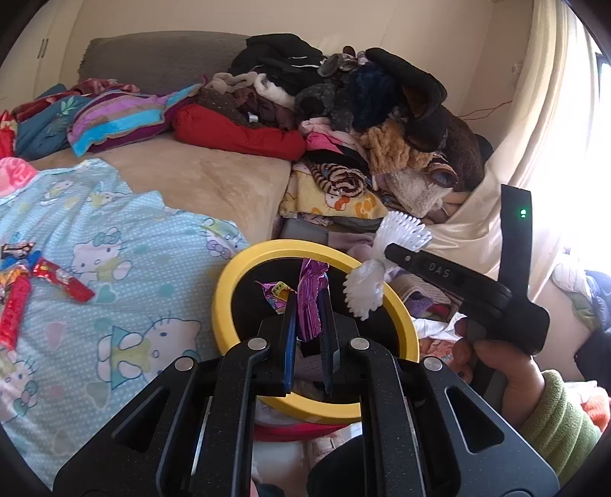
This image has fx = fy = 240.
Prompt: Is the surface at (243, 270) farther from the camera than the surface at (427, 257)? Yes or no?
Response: yes

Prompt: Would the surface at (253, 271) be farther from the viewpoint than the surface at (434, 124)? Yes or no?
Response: no

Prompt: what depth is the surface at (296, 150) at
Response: 34.5in

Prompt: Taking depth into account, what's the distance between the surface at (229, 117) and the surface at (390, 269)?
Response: 30.8in

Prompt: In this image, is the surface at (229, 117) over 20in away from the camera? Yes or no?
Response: yes

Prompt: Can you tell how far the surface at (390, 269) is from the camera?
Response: 9.8in

